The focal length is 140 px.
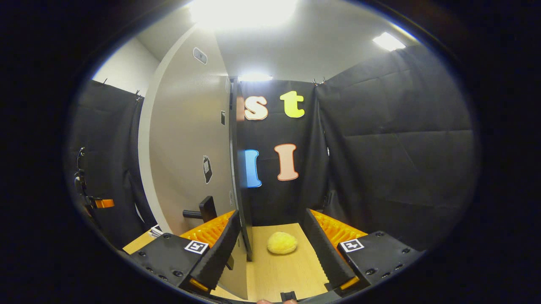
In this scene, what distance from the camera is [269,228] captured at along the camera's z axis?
2.598 feet

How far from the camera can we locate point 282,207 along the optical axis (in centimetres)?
93.2

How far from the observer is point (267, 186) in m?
0.908

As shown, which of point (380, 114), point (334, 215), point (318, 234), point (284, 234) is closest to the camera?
point (318, 234)

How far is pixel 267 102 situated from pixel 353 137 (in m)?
0.640

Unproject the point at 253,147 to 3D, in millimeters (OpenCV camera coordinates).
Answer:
(-115, -55, 888)

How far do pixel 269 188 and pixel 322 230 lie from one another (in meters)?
0.841

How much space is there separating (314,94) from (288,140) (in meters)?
0.532

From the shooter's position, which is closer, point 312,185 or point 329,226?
point 329,226

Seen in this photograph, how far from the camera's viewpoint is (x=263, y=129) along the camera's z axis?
90.5 cm

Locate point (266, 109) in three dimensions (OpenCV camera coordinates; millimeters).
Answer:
(-31, -369, 913)

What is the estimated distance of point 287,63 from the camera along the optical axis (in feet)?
3.711

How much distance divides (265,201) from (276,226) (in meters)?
0.223

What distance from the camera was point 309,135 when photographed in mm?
989

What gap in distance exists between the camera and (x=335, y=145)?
2.698 ft

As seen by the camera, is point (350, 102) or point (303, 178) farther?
point (303, 178)

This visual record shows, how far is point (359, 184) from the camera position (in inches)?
24.58

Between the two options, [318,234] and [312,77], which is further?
[312,77]

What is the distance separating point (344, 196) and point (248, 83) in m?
1.129

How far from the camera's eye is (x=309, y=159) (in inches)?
38.62

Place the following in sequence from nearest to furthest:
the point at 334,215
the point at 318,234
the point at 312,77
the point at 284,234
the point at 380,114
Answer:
the point at 318,234 → the point at 380,114 → the point at 284,234 → the point at 334,215 → the point at 312,77

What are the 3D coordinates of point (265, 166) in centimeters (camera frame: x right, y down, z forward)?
(-3.7, 9.0, 90.6)

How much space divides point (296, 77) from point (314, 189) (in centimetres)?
113.0
